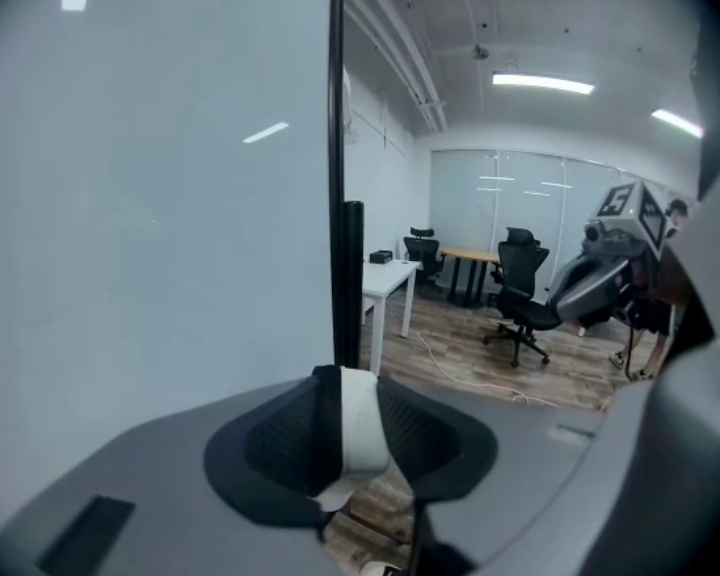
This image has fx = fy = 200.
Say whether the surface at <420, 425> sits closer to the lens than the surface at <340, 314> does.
Yes.
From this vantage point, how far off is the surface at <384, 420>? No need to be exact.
91 millimeters.
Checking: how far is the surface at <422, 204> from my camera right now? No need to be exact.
3403 millimeters.
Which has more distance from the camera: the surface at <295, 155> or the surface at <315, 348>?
The surface at <315, 348>.
